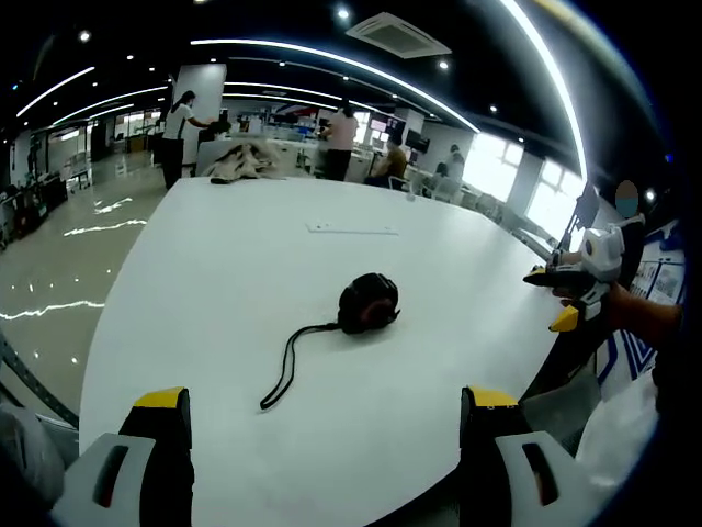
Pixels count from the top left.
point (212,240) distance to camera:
46 centimetres
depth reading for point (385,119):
326 centimetres
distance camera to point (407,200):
121 centimetres
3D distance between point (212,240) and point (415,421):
50 centimetres
